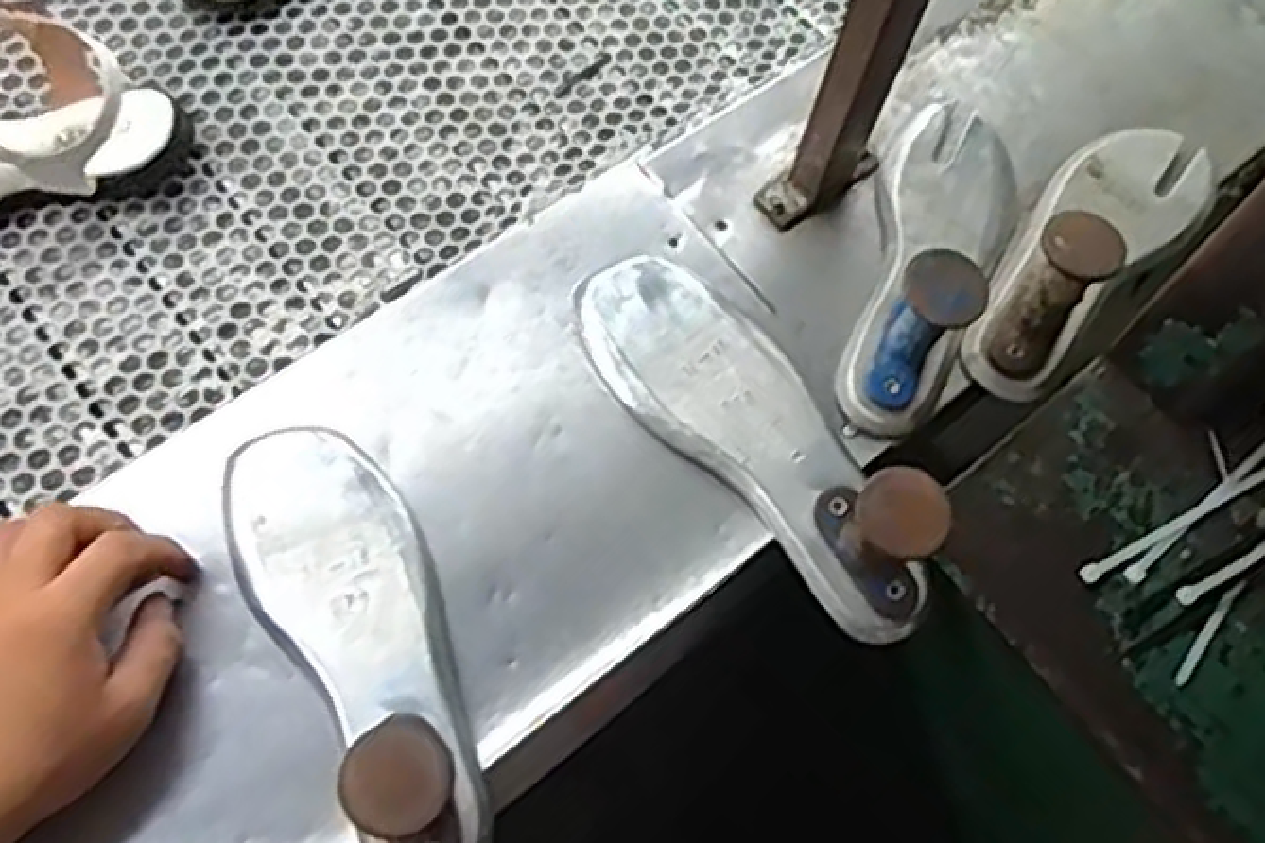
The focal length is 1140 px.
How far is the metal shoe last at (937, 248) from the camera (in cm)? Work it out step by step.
Endpoints: (978, 112), (858, 428)
True span ≈ 19.6 cm
Apparent span = √((978 - 858)² + (428 - 112)²) = 338 px
Depth = focal length × true span / apparent span = 1140 × 19.6 / 338 = 66.1 cm
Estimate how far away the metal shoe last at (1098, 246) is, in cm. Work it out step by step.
Endpoints: (1184, 138), (964, 371)
True span ≈ 19.0 cm
Apparent span = √((1184 - 964)² + (371 - 138)²) = 320 px
Depth = focal length × true span / apparent span = 1140 × 19.0 / 320 = 67.7 cm
